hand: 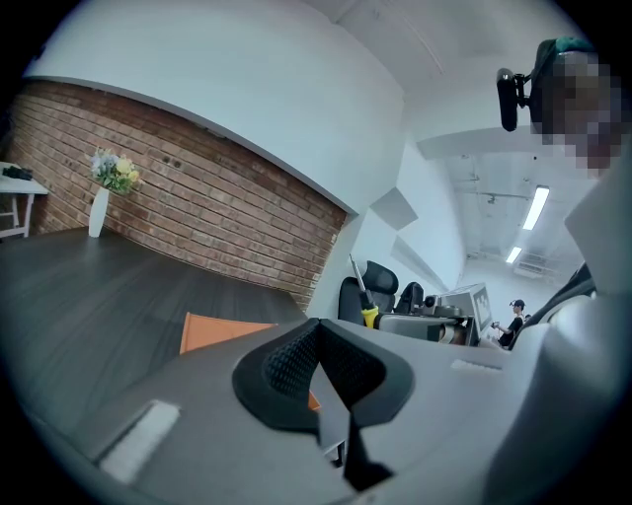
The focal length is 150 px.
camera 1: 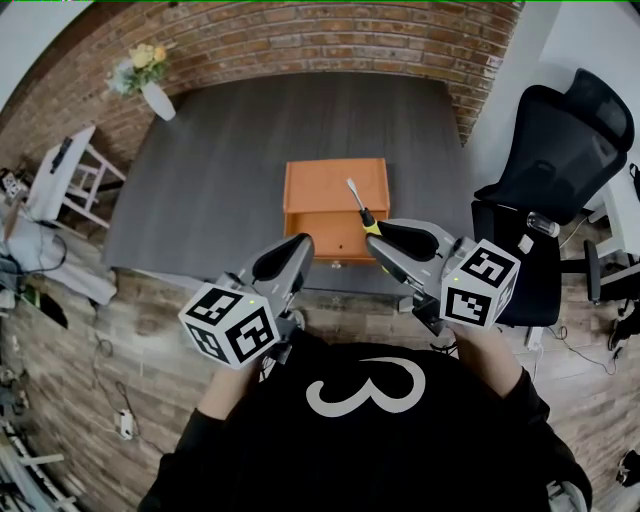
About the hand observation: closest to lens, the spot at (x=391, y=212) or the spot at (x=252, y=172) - the spot at (x=252, y=172)
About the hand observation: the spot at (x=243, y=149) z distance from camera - 65.6 centimetres
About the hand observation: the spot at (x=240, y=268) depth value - 78.8 centimetres
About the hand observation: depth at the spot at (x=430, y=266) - 186.3 centimetres
